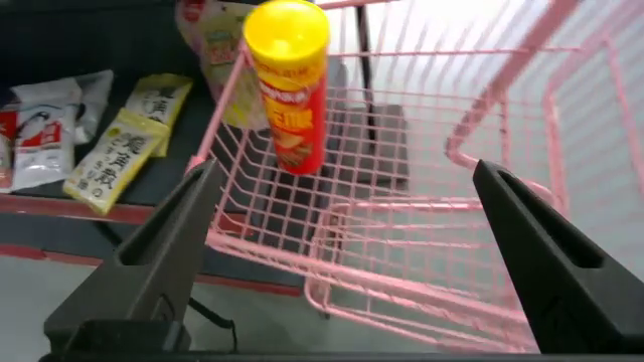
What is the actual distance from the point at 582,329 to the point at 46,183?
0.805 metres

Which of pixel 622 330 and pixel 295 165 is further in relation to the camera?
pixel 295 165

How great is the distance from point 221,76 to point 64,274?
3.320ft

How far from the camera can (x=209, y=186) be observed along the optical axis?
10.8 centimetres

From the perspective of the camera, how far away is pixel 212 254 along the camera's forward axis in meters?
0.934

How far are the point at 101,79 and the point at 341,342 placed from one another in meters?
0.855

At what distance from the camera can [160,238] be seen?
8.7 centimetres

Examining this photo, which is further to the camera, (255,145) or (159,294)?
(255,145)

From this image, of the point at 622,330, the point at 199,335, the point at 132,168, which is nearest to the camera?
the point at 622,330

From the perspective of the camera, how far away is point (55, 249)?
1047 mm

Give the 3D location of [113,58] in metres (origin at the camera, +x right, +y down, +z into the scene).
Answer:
(-0.432, -0.257, 0.686)

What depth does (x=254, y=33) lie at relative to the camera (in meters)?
0.264

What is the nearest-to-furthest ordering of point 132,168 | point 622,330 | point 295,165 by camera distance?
point 622,330, point 295,165, point 132,168

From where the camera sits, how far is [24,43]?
2.276ft

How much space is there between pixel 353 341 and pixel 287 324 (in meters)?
0.190

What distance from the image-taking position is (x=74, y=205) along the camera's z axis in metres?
0.611

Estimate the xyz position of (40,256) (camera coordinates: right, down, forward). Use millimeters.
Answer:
(-914, 243, 1081)

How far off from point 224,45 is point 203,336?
2.678 ft

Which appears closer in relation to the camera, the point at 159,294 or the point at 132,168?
the point at 159,294

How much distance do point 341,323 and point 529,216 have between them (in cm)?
90.5

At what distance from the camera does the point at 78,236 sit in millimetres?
1049

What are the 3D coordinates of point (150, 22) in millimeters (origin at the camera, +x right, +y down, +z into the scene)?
(-306, -286, 591)

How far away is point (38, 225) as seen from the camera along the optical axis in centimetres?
109.7
